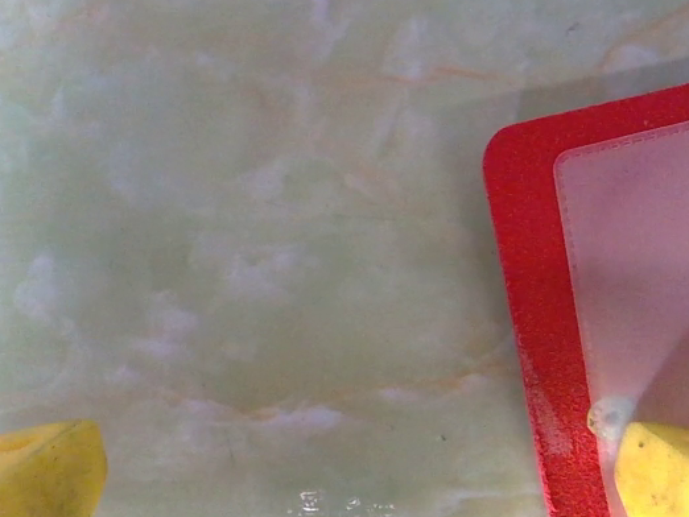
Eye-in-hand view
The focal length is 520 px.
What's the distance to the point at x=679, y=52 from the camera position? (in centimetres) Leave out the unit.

9.1

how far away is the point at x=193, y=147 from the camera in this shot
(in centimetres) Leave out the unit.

10.7

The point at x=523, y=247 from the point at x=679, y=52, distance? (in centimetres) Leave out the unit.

4.5

